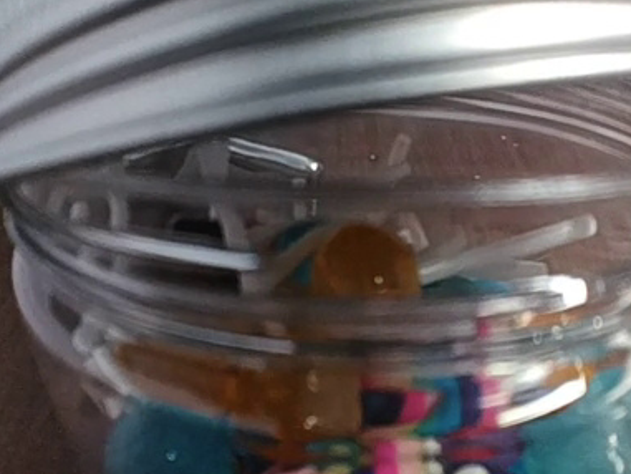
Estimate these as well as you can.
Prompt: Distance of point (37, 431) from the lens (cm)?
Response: Estimated at 15 centimetres.

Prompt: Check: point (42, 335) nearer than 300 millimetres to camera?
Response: Yep.

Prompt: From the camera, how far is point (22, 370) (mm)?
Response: Roughly 168 millimetres from the viewpoint.

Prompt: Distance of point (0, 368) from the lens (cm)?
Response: That's 17 centimetres.

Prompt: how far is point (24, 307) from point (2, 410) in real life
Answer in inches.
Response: Somewhere around 2 inches.

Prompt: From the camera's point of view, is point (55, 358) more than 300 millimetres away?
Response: Nope.

